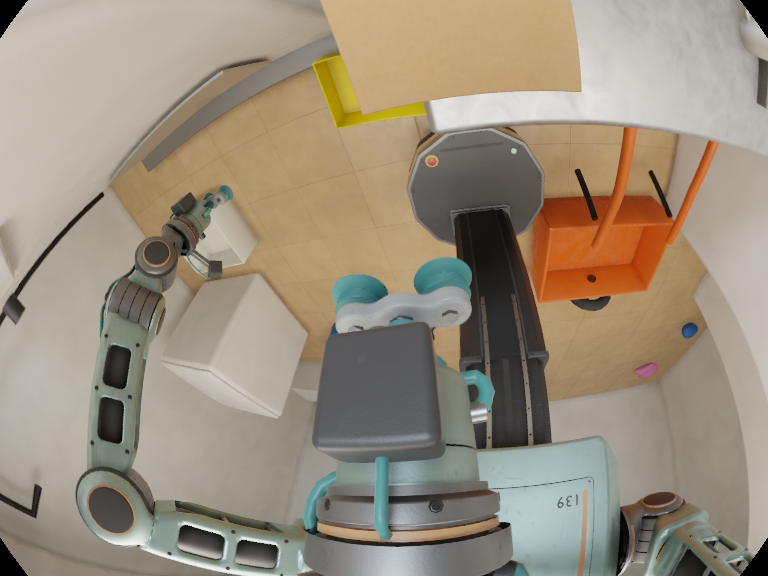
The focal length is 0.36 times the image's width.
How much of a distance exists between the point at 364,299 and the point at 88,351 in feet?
8.38

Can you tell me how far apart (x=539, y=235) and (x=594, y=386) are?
2912mm

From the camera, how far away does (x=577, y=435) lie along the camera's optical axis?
8.681ft

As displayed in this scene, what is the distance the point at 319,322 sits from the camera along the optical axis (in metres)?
2.33

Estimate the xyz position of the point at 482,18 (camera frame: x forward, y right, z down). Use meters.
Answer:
(0.142, 0.083, -0.227)

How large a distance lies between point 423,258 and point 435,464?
158.3cm

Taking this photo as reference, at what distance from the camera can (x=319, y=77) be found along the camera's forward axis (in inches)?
30.39

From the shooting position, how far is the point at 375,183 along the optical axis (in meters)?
1.30

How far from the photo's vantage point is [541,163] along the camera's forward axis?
1.05 m

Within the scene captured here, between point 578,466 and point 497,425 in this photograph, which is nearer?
point 578,466

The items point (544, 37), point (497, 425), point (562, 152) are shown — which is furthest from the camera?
point (562, 152)

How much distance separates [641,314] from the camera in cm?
163.3

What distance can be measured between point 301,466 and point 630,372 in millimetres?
4797

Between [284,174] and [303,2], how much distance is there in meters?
1.01

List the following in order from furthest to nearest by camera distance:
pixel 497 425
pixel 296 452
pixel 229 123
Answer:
pixel 296 452 → pixel 229 123 → pixel 497 425

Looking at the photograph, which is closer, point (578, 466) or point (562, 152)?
point (578, 466)

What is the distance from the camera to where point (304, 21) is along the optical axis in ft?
1.46

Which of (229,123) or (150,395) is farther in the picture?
(150,395)

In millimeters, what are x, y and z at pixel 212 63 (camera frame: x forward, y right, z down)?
(432, -430, -563)

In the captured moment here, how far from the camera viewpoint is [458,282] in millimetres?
132

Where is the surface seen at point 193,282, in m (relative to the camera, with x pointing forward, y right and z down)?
(2.213, -1.827, -0.053)

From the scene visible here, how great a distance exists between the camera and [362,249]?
1637 mm

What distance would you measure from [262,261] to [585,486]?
203.2 centimetres
